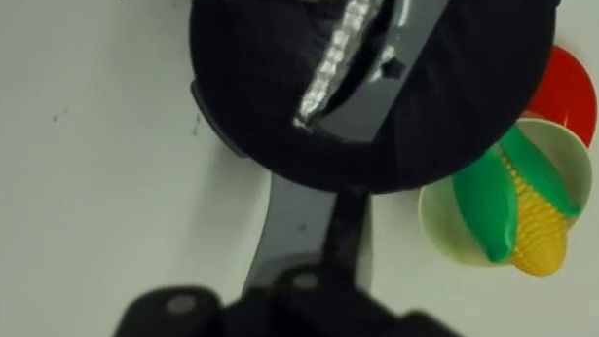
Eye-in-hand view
What's the distance between the pale bowl at <442, 225> and the point at <366, 37>? -> The distance is about 13.9 centimetres.
From the camera's point of view, is the pale bowl at <442, 225> more than 69 centimetres away? -> no
Distance to the point at <165, 97> exceeds distance to the point at <366, 37> by how much? -> The point at <165, 97> sits 10.7 centimetres further back.
depth of the point at <72, 286> -> Somewhere near 35.3 centimetres.
Estimate depth: the point at <130, 232>. -> Approximately 34.1 centimetres.
